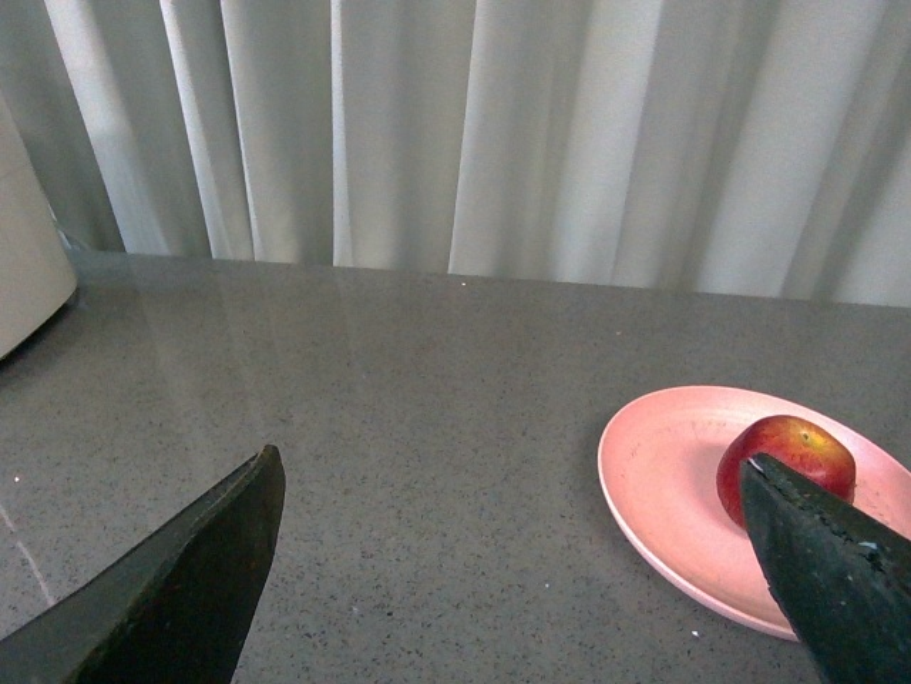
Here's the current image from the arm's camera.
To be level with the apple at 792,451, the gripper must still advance 8 inches.
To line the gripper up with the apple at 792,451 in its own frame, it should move 8 inches to the right and 6 inches down.
